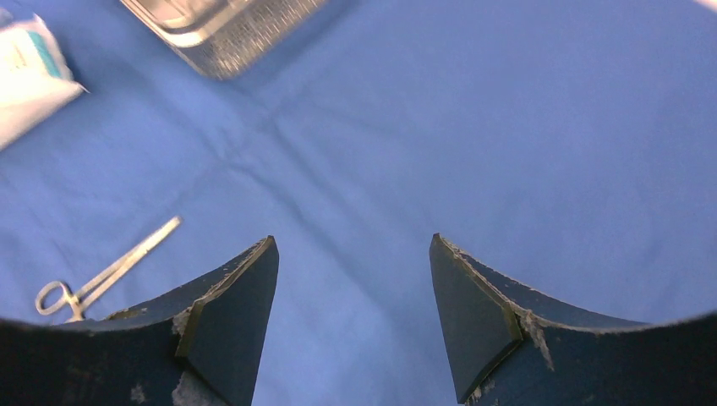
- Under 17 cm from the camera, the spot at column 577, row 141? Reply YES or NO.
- NO.
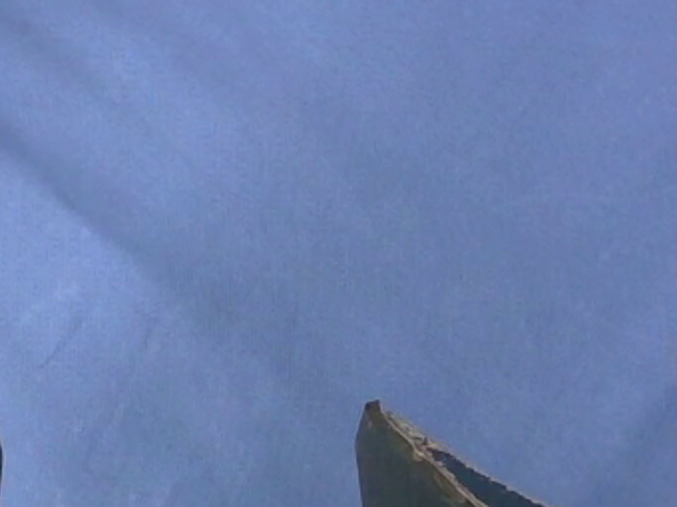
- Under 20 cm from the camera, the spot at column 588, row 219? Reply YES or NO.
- NO.
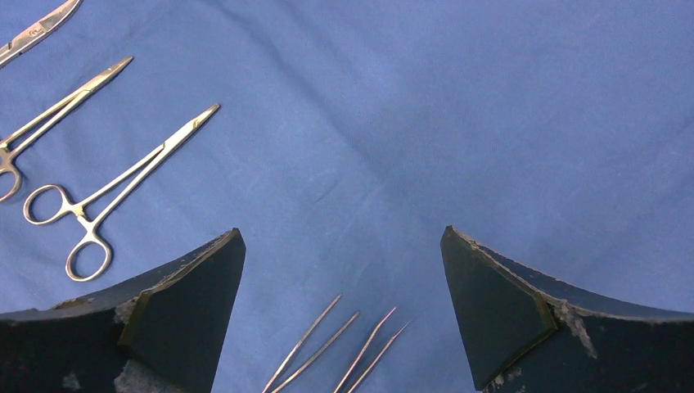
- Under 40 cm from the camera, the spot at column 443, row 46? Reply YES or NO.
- YES.
